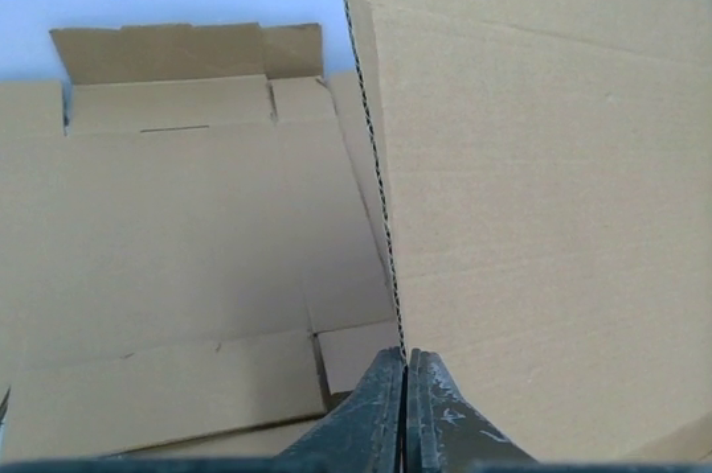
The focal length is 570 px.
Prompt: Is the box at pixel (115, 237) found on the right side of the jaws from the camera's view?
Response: No

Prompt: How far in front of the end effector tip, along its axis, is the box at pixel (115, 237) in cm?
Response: Roughly 22.2 cm

